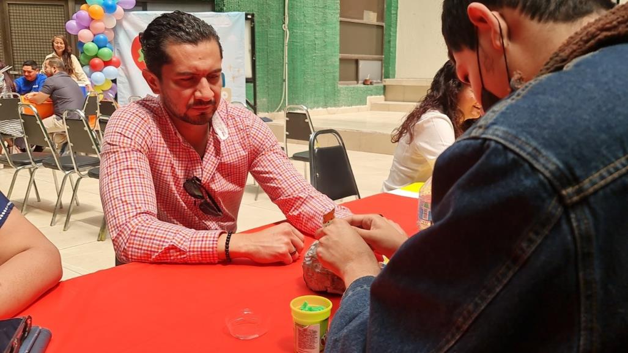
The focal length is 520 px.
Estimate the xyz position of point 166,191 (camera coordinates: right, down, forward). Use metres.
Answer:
(-0.47, 0.05, 1.67)

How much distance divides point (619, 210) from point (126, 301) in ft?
3.25

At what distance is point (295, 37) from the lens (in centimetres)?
940

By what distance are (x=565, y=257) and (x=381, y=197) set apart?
1747 mm

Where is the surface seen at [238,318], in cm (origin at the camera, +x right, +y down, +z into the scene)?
(-15, 28, 103)

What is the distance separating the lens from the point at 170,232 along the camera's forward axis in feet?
4.49

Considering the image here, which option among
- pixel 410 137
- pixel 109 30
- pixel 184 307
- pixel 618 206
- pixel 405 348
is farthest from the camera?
pixel 109 30

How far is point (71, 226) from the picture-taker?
154 inches

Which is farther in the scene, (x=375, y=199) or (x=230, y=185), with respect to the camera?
(x=375, y=199)

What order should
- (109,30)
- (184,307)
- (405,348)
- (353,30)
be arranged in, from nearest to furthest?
(405,348), (184,307), (109,30), (353,30)

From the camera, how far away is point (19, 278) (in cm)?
109

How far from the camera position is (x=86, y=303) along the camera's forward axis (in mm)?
1118

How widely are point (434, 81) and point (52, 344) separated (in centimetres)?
215

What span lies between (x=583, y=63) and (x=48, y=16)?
9.29 meters

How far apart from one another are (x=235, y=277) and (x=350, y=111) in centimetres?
973

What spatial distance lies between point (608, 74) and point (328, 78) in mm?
9887

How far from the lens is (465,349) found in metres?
0.47

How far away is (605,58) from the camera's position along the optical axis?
463 mm

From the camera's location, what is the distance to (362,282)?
791 mm

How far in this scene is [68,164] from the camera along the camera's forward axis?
3.99m

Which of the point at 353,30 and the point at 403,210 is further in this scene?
the point at 353,30

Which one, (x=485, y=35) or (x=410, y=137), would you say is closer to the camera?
(x=485, y=35)

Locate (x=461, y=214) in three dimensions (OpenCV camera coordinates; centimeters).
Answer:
(13, 3, 46)
